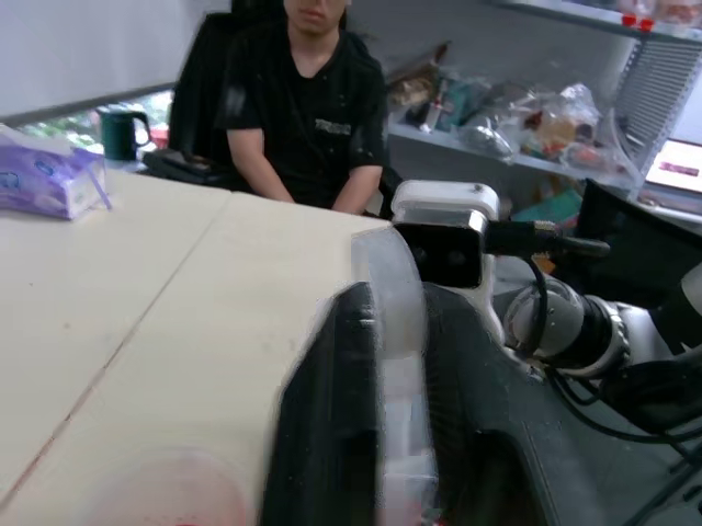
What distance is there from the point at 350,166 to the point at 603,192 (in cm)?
58.1

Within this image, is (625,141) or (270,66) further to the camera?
(625,141)

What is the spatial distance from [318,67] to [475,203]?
0.947m

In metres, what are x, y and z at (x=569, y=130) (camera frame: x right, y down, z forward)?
(0.707, -0.438, 1.381)

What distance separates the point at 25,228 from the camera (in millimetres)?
494

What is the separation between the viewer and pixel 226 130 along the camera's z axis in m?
1.030

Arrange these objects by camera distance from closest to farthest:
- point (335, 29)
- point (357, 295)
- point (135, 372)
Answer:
point (357, 295), point (135, 372), point (335, 29)

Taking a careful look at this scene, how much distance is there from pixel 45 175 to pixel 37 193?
23 millimetres

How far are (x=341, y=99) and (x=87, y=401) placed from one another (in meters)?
0.902

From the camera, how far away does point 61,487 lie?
26.4 centimetres

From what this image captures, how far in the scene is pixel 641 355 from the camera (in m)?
0.321

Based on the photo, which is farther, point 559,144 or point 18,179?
point 559,144

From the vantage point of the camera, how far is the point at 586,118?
137.3 centimetres

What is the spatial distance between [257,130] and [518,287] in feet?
2.862

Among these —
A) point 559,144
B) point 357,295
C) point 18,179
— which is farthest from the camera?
point 559,144

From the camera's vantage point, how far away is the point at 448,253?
19.3cm

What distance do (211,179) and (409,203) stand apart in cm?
93.7

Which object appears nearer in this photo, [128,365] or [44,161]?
[128,365]

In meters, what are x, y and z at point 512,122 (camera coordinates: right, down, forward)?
(0.537, -0.477, 1.420)

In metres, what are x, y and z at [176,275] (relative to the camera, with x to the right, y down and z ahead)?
(-0.190, 0.010, 0.475)

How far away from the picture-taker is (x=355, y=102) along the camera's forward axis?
1060mm

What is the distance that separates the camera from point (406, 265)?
0.310 ft

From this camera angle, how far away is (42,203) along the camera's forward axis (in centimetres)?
51.2
